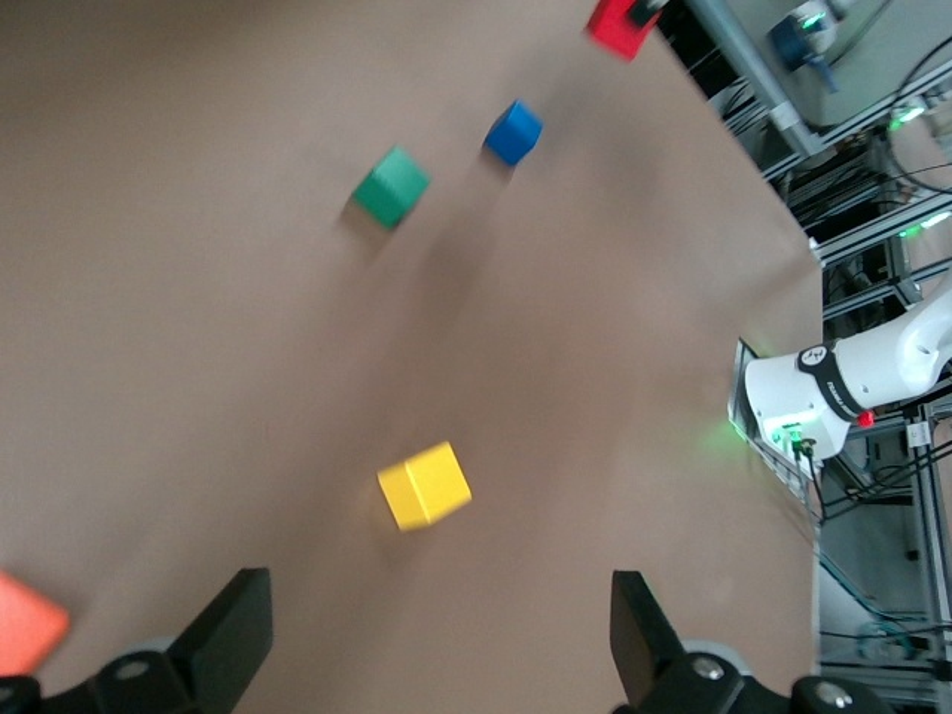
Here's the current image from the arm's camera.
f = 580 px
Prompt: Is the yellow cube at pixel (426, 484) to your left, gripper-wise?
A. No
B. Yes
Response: B

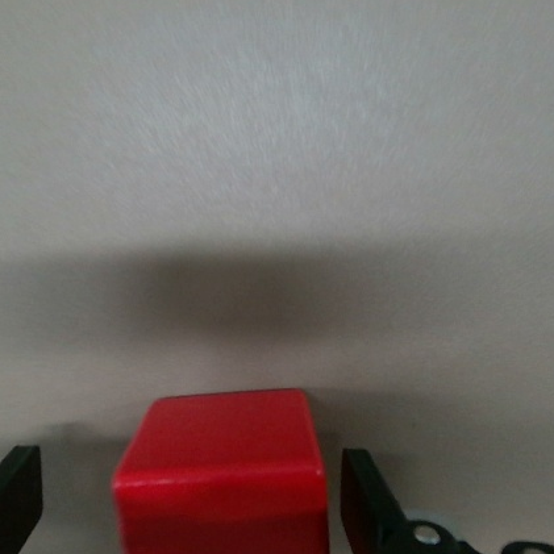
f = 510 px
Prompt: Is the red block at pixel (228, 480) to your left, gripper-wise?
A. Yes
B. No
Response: B

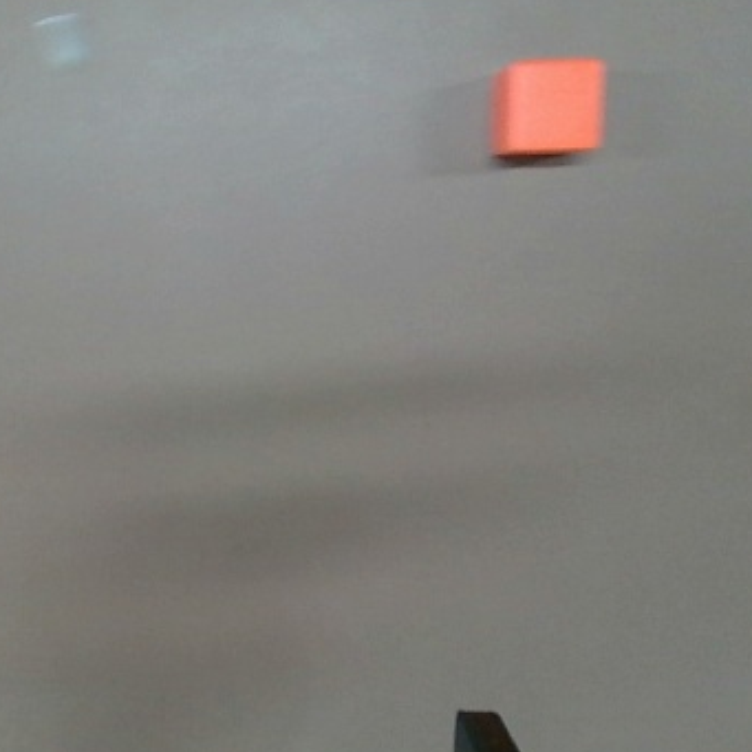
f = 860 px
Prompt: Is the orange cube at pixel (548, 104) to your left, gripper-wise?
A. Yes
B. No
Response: B

